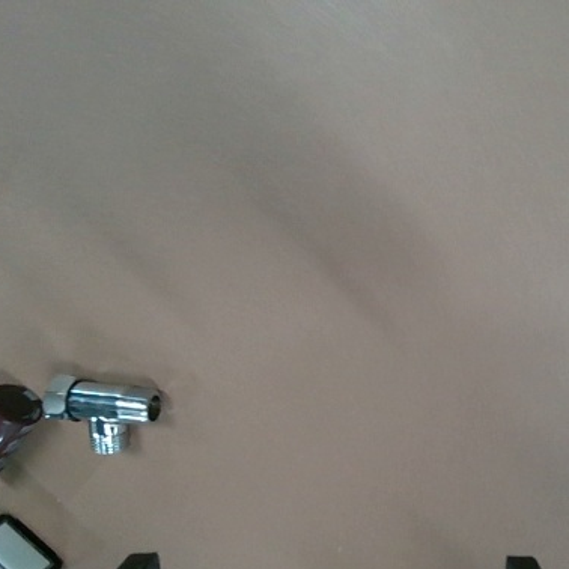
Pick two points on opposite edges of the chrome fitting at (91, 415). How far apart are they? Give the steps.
Physical size ~ 5.2 cm
Endpoints: (43, 408), (136, 422)
Size in pixels = sqrt((136 - 43)**2 + (422 - 408)**2) = 94 px
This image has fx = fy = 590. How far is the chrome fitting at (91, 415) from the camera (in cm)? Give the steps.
Depth = focal length * physical size / size in pixels = 590 * 5.2 / 94 = 32.6 cm
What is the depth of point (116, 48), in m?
0.271
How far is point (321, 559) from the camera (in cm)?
33.0
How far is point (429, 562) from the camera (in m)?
0.317
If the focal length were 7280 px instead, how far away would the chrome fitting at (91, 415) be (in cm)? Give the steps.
Depth = focal length * physical size / size in pixels = 7280 * 5.2 / 94 = 402.7 cm
